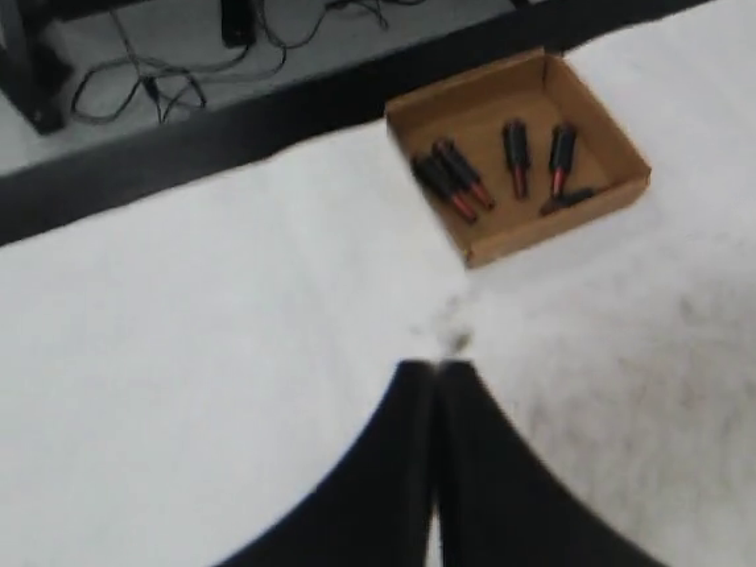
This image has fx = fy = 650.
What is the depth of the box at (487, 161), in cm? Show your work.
Physical size ≈ 16.9 cm
Endpoints: (422, 189), (607, 112)
Size in the image = √((607 - 422)² + (189 - 112)²) = 200 px
Depth = focal length × physical size / size in the image = 650 × 16.9 / 200 = 54.9 cm
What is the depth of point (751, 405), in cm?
44.9
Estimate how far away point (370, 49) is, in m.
1.754
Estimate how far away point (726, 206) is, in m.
0.542
